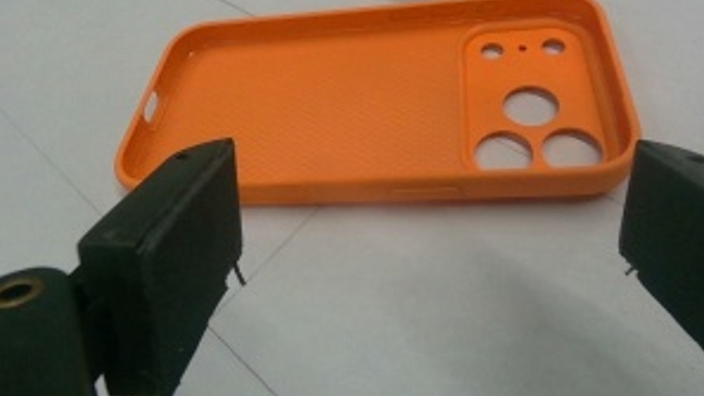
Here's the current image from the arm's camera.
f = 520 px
Prompt: How long is the orange phone case? Give it in millimetres. No need to be exact. Tell me briefly.
Response: About 158 mm.

